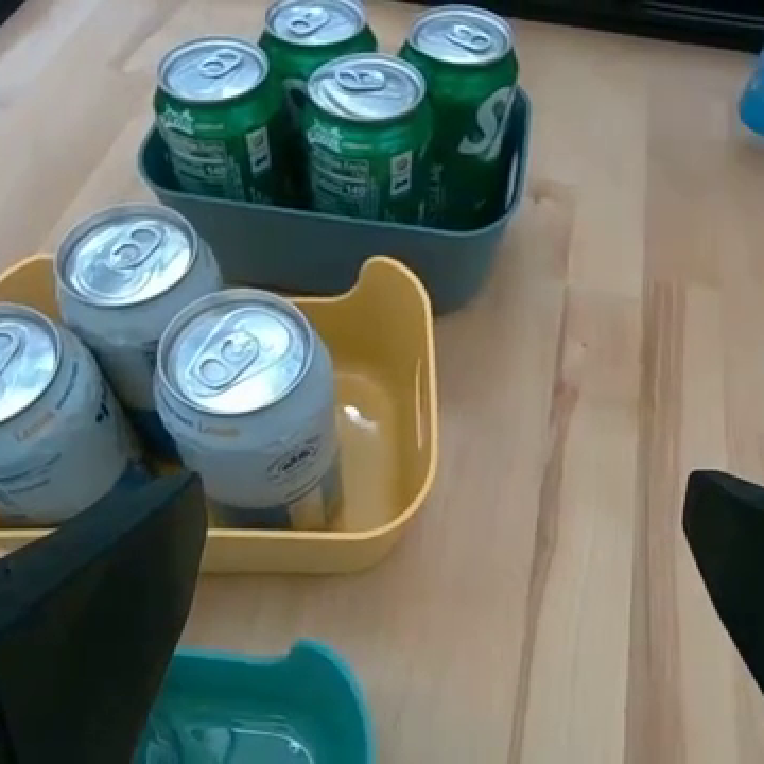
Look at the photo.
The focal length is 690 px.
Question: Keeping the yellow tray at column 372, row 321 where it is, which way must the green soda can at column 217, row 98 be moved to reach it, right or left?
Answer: right

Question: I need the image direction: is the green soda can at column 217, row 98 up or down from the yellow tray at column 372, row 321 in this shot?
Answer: up

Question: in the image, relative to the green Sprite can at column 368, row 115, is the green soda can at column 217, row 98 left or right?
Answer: left

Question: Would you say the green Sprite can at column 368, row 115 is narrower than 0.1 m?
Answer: yep

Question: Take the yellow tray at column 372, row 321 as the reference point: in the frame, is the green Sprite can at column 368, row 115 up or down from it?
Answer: up

